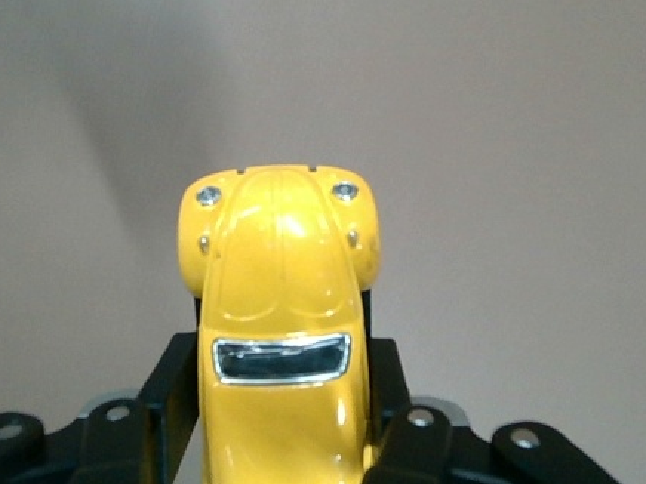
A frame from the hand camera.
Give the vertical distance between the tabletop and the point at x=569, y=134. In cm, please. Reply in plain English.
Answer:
Relative to the tabletop, the height of the point at x=569, y=134 is 0.0 centimetres.
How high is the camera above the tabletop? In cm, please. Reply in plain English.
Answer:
The camera is 28.3 centimetres above the tabletop.
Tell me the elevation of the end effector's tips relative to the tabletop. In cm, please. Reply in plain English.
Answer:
The fingertips are 12.7 centimetres off the tabletop.
